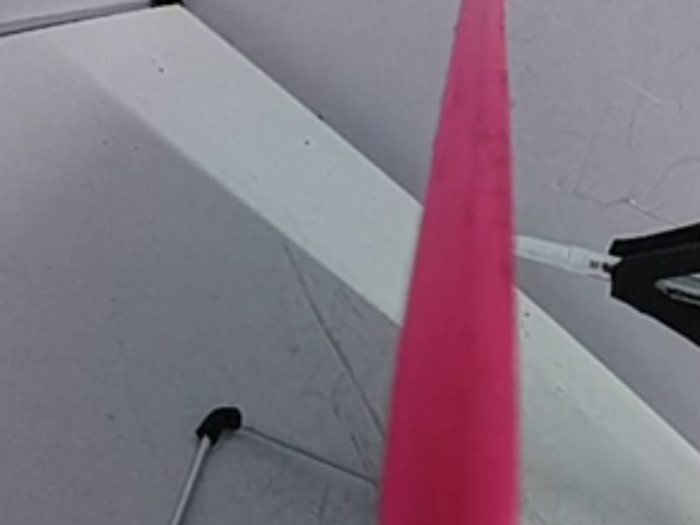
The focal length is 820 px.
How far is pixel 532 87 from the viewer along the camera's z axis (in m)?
0.643

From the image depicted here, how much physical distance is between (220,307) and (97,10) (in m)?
0.352

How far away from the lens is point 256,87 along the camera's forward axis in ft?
2.218

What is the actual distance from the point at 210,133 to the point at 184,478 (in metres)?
0.297

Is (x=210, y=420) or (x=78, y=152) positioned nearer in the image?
(x=210, y=420)

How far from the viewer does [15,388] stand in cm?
34.7

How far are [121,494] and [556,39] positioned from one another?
477 mm

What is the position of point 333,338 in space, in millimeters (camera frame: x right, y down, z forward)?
(-10, 45, 492)

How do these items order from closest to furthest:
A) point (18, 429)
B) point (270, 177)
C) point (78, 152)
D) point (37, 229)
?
point (18, 429) < point (37, 229) < point (78, 152) < point (270, 177)

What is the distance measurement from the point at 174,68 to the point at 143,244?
8.62 inches

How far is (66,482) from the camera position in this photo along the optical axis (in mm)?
327

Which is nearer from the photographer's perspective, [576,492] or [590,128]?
[576,492]

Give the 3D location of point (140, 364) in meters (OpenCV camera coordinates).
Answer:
(-0.104, 0.049, 0.396)

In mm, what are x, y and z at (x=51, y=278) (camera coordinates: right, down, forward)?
(-154, 5, 407)

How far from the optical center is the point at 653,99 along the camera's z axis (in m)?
0.604

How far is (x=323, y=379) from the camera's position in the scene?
1.510ft

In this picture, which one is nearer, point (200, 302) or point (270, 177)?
point (200, 302)

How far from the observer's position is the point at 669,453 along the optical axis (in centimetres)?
61.3

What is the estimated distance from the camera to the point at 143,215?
481 mm

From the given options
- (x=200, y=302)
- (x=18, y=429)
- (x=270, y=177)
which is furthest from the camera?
(x=270, y=177)

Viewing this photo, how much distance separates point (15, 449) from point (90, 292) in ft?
0.359

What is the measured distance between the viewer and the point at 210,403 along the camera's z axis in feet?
1.323

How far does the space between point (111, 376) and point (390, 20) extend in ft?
1.372
